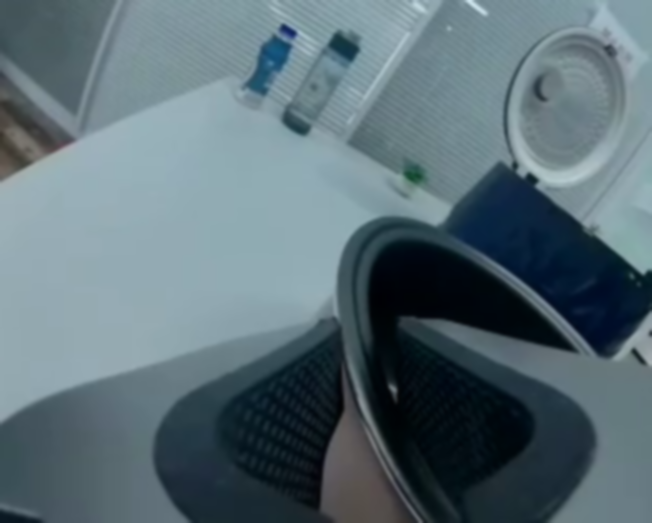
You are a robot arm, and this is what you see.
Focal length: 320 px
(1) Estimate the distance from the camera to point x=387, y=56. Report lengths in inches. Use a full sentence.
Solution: Along the camera's viewing axis, point x=387, y=56 is 37.0 inches out.
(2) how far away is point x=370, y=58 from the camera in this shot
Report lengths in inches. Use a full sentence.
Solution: In camera coordinates, point x=370, y=58 has a depth of 37.5 inches.
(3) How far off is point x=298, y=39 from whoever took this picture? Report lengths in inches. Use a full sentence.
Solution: In this image, the depth of point x=298, y=39 is roughly 37.3 inches.
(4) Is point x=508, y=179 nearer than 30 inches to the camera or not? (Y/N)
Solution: Y.
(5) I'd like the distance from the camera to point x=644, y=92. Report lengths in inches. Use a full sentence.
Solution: The estimated depth of point x=644, y=92 from the camera is 32.5 inches.
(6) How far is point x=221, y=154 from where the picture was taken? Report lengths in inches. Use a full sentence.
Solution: Point x=221, y=154 lies at roughly 17.4 inches from the camera.
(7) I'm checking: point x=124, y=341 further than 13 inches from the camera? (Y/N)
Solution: N.
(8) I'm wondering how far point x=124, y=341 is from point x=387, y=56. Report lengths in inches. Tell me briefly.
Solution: Straight-line distance, point x=387, y=56 to point x=124, y=341: 43.6 inches.
